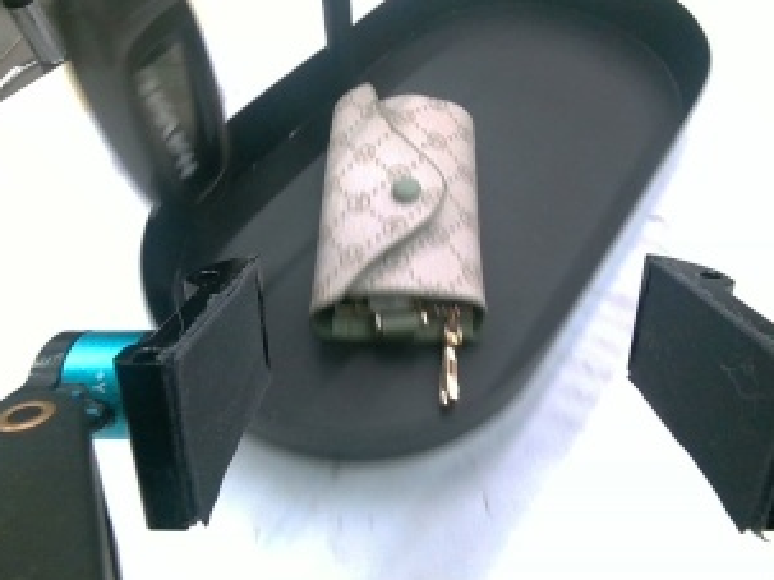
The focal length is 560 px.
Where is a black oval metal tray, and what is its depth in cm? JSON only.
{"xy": [568, 60], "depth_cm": 29.0}
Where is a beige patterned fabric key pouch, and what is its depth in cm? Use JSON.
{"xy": [399, 272], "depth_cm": 18.2}
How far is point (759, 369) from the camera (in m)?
0.075
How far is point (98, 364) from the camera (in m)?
0.079
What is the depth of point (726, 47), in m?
0.342
